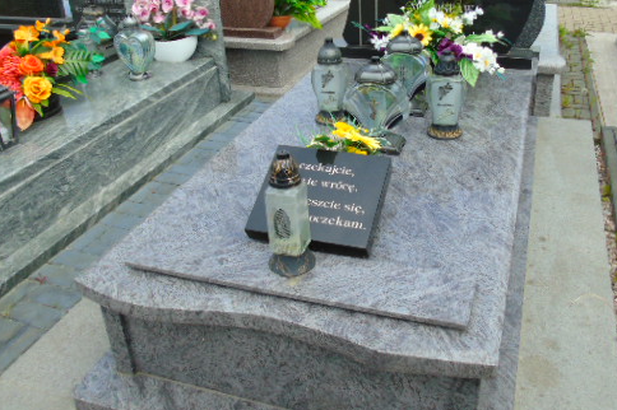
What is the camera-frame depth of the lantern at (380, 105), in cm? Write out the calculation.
Edges: (348, 87), (405, 144)
True size across the line of sight: about 31.0 cm
Size in the image = sqrt((405 - 348)^2 + (144 - 87)^2) = 81 px
Focal length: about 590 px
Distance = focal length * true size / size in the image = 590 * 31.0 / 81 = 225.8 cm
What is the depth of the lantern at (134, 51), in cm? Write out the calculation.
Edges: (121, 21), (149, 76)
True size across the line of sight: about 35.6 cm
Size in the image = sqrt((149 - 121)^2 + (76 - 21)^2) = 62 px
Distance = focal length * true size / size in the image = 590 * 35.6 / 62 = 338.8 cm
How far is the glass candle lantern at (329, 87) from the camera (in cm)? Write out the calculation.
Edges: (329, 38), (329, 124)
True size across the line of sight: about 35.8 cm
Size in the image = 124 - 38 = 86 px
Distance = focal length * true size / size in the image = 590 * 35.8 / 86 = 245.6 cm
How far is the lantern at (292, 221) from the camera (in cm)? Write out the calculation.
Edges: (283, 151), (292, 277)
True size across the line of sight: about 33.0 cm
Size in the image = sqrt((292 - 283)^2 + (277 - 151)^2) = 126 px
Distance = focal length * true size / size in the image = 590 * 33.0 / 126 = 154.5 cm
